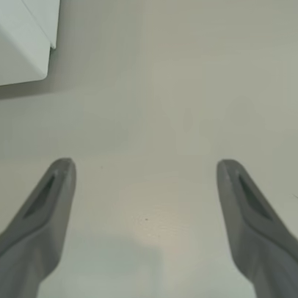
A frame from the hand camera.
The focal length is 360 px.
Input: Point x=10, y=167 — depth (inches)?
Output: It's about 15.2 in away.
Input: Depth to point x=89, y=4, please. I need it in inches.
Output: Looks like 18.4 in.
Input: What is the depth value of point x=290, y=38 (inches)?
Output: Its depth is about 15.3 in.
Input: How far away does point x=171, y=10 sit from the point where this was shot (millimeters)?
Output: Depth: 437 mm.
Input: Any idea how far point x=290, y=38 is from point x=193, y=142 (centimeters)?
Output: Somewhere around 15.4 cm.
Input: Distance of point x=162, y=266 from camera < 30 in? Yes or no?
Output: yes
